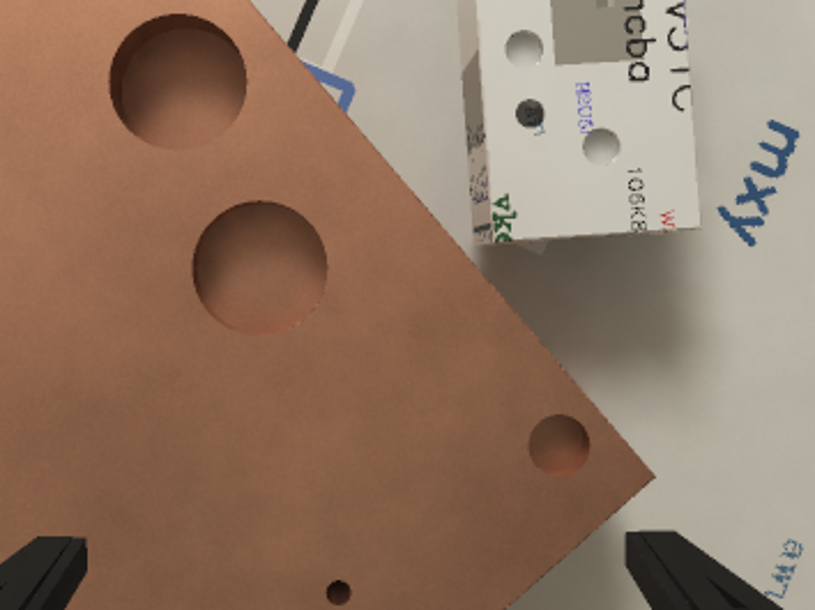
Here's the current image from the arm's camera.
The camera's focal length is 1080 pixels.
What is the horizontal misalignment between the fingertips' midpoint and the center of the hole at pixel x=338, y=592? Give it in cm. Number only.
4.1
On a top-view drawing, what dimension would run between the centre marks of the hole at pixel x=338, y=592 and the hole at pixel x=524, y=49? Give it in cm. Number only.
14.1
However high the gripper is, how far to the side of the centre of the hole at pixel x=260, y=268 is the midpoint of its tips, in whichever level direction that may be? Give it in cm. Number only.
4.0
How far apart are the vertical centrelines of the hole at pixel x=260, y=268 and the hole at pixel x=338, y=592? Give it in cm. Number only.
7.8
